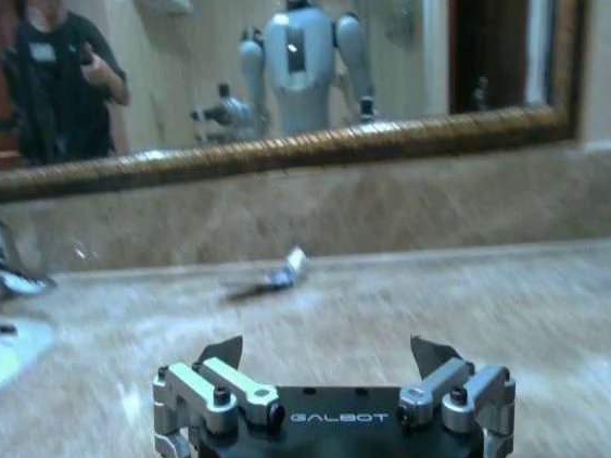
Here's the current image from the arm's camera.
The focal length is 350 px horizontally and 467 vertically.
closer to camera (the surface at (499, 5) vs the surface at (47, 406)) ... surface at (47, 406)
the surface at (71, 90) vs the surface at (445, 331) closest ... surface at (445, 331)
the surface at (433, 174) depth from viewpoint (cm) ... 60.2
